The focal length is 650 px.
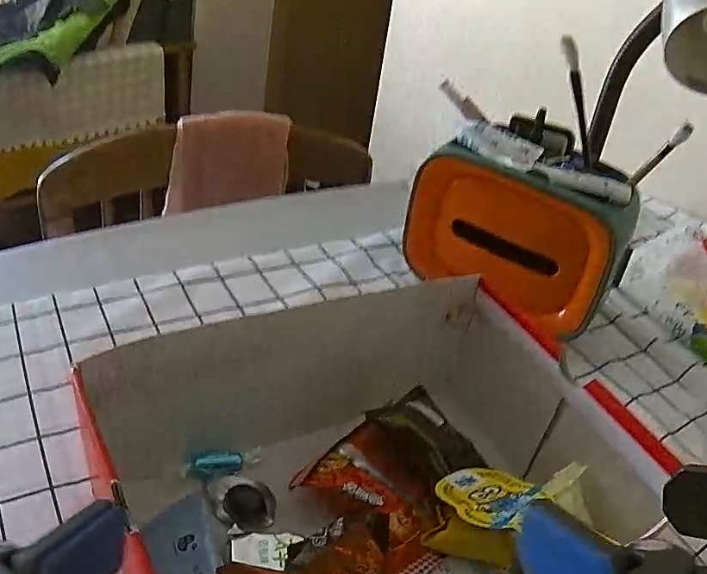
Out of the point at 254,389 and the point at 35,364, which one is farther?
the point at 35,364

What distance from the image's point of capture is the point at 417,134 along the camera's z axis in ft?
4.229

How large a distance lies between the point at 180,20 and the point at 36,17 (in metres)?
0.490

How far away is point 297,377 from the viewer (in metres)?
0.418

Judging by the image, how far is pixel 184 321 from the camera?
539mm

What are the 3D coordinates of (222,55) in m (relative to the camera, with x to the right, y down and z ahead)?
(-0.452, -0.830, 2.168)

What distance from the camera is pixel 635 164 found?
0.905 m

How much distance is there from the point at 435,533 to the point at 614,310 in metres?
0.398

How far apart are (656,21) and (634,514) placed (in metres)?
0.555

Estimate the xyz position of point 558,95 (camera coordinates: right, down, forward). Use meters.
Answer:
(0.334, -0.319, 0.993)

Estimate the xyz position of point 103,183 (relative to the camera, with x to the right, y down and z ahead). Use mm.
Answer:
(-321, -140, 789)

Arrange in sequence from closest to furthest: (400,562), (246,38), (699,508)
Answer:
(699,508)
(400,562)
(246,38)

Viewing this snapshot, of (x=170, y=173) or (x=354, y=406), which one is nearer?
(x=354, y=406)

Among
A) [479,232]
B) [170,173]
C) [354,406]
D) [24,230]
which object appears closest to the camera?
[354,406]

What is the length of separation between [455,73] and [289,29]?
4.392 ft

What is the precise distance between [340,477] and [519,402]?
13.9cm

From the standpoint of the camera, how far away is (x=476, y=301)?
17.93 inches

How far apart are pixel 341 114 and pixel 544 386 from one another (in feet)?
7.990

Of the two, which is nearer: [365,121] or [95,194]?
[95,194]

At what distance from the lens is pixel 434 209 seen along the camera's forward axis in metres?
0.580

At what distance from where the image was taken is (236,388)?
15.59 inches

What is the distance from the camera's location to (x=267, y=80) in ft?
7.695

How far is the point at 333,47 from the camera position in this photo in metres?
2.486
